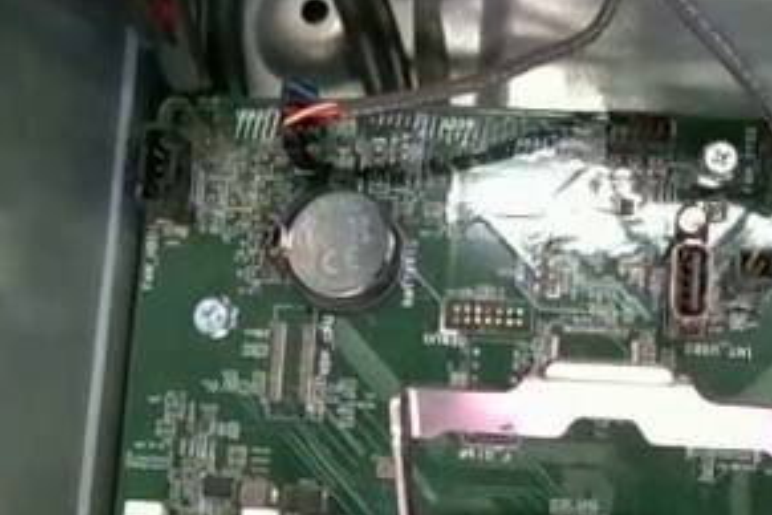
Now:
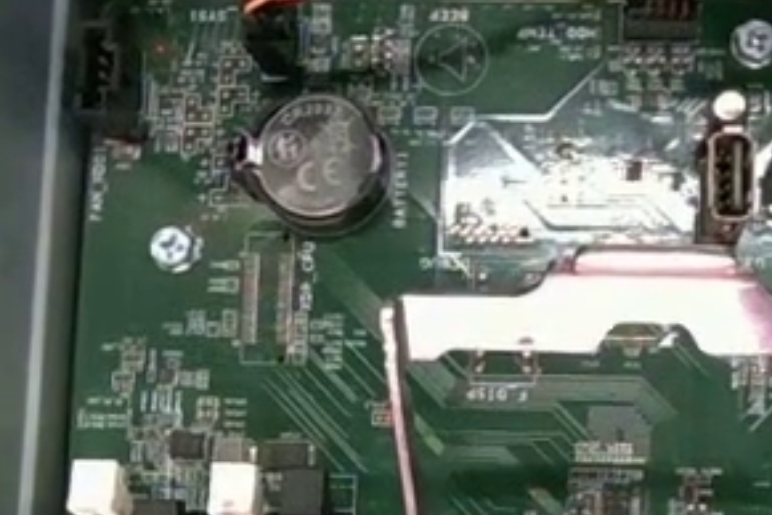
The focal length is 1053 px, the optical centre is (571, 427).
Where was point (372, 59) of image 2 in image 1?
[390, 159]
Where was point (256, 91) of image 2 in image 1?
[289, 182]
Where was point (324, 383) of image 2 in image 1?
[338, 438]
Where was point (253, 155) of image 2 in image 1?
[285, 241]
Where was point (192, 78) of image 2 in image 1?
[234, 168]
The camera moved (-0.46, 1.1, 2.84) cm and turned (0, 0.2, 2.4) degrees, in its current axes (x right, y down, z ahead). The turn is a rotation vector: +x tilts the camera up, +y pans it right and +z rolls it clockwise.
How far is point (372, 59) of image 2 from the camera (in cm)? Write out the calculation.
In image 1: (390, 159)
Lens distortion: small
Without the rotation = (390, 159) rotated by (0, -0.2, -2.4) degrees = (375, 167)
Parallax in y = 167 - 59 = 108 px
Pixels from centre = 167 - 427 = -260 px
Depth = (focal length * move down - pixels from centre * move ahead) / parallax = (1053 * 1.1 - (-260) * 2.84) / 108 = (1158.3 - (-738.4)) / 108 = 1896.7 / 108 = 17.6 cm
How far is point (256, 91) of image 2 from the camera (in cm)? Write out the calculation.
In image 1: (289, 182)
Lens distortion: small
Without the rotation = (289, 182) rotated by (0, -0.2, -2.4) degrees = (275, 194)
Parallax in y = 194 - 91 = 103 px
Pixels from centre = 194 - 427 = -233 px
Depth = (focal length * move down - pixels from centre * move ahead) / parallax = (1053 * 1.1 - (-233) * 2.84) / 103 = (1158.3 - (-661.72)) / 103 = 1820.02 / 103 = 17.7 cm
